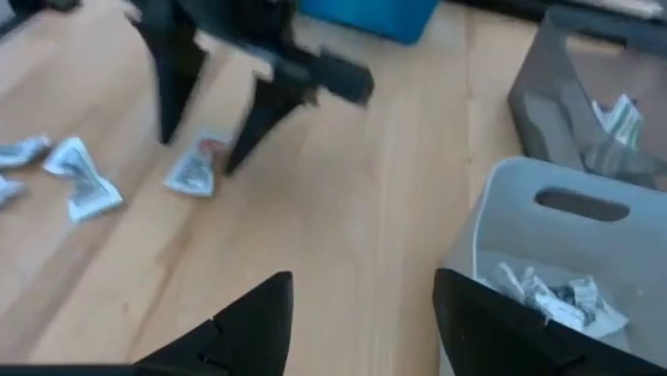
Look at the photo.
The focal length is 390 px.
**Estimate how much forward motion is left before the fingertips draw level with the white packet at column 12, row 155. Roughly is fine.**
I'd say 6 in.

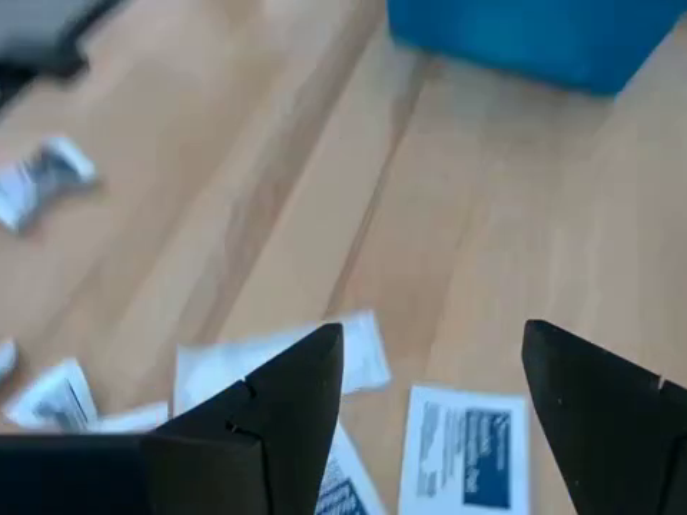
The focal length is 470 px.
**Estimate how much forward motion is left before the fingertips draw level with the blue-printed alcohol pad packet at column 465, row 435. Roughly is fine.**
I'd say 2 in.

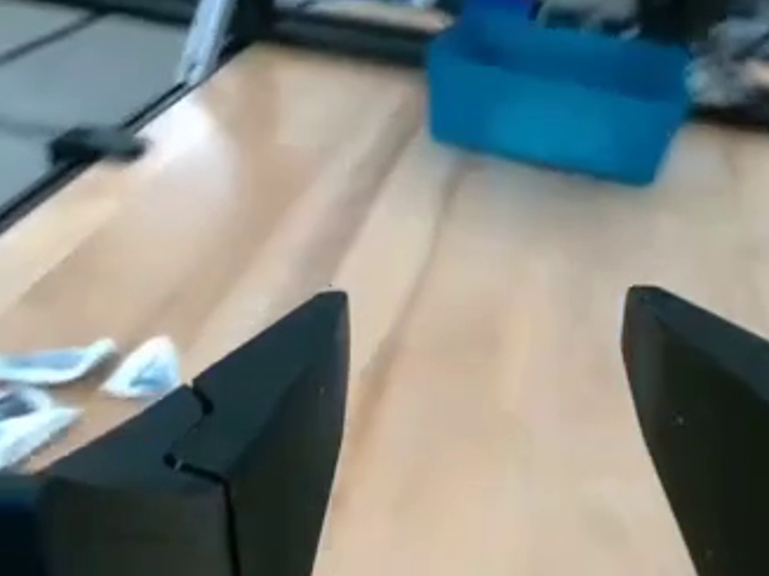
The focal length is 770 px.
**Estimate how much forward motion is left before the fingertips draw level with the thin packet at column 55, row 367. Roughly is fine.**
I'd say 7 in.

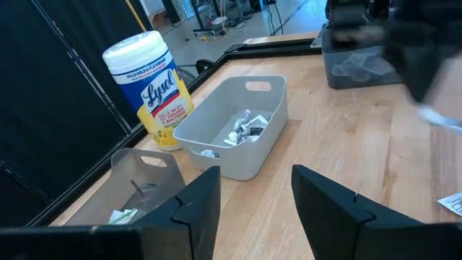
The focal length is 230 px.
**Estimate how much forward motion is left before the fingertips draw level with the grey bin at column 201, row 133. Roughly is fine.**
I'd say 12 in.

